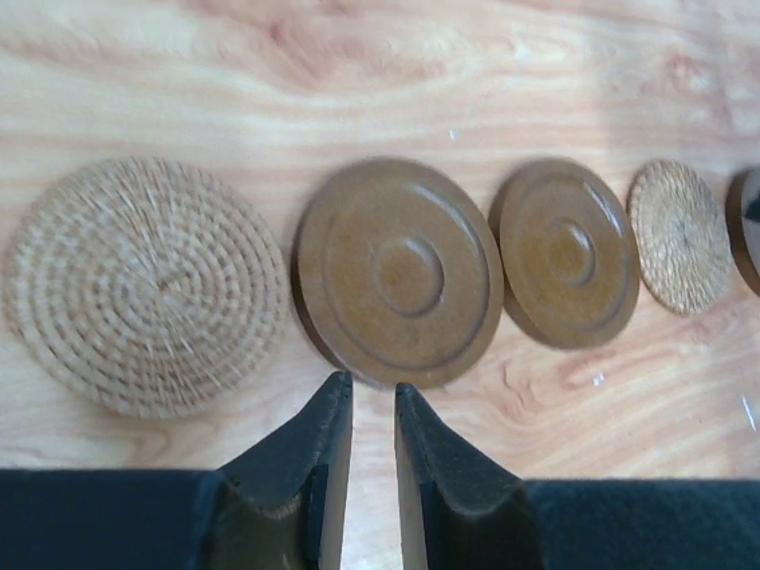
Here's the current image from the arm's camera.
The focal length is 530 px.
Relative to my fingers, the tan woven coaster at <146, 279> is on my left.
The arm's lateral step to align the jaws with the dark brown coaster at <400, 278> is 0.011 meters right.
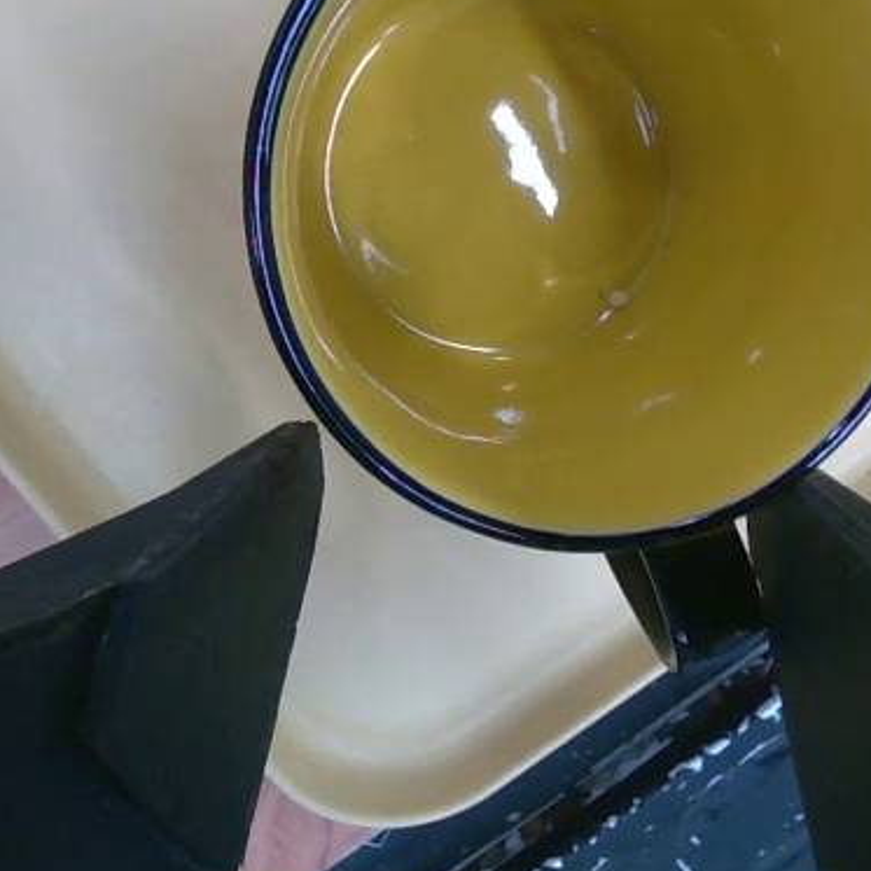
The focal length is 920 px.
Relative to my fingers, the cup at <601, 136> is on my right.
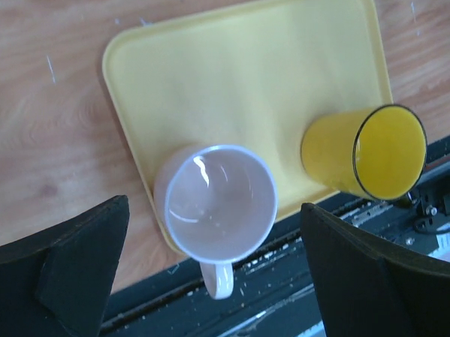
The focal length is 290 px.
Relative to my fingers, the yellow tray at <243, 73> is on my right.
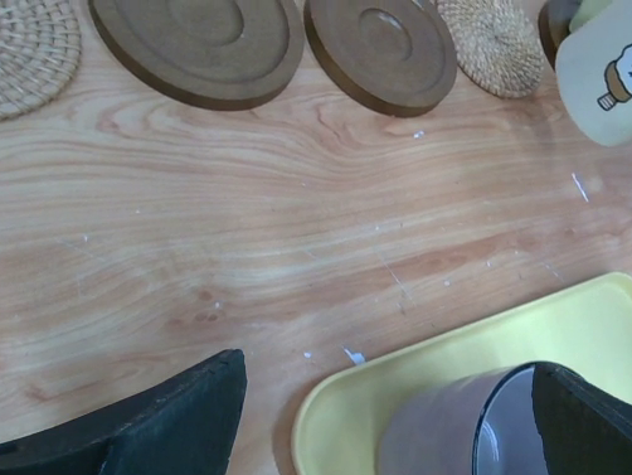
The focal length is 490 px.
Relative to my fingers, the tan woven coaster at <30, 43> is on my left.
